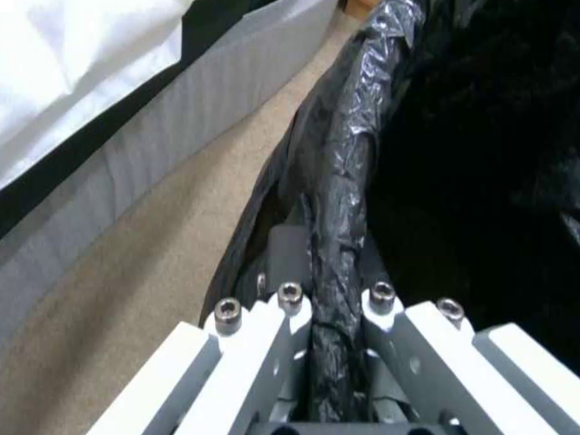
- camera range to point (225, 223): 60.9cm
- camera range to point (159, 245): 55.0cm
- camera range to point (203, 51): 53.1cm
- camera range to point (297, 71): 91.8cm
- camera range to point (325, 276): 9.4cm
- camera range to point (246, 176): 68.1cm
